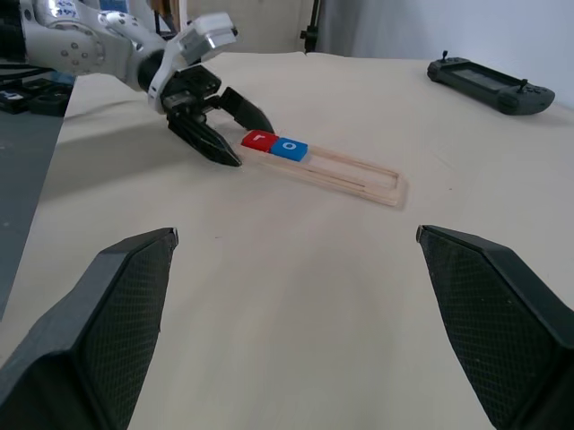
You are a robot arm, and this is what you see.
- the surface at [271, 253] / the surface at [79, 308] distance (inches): 7.4
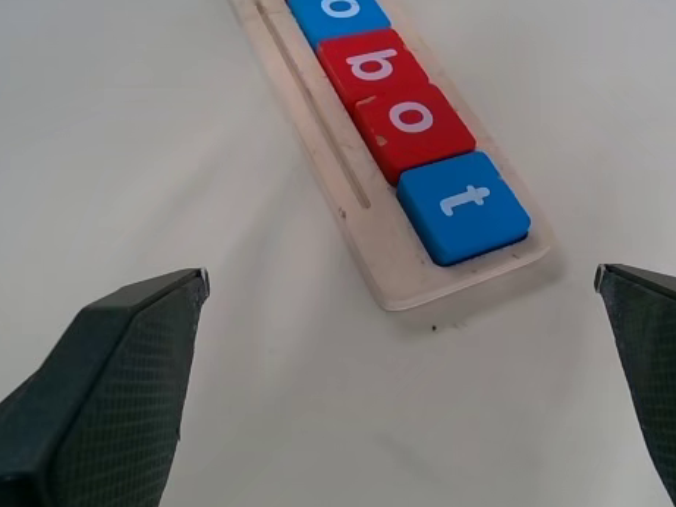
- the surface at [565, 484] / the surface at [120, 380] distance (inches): 4.5
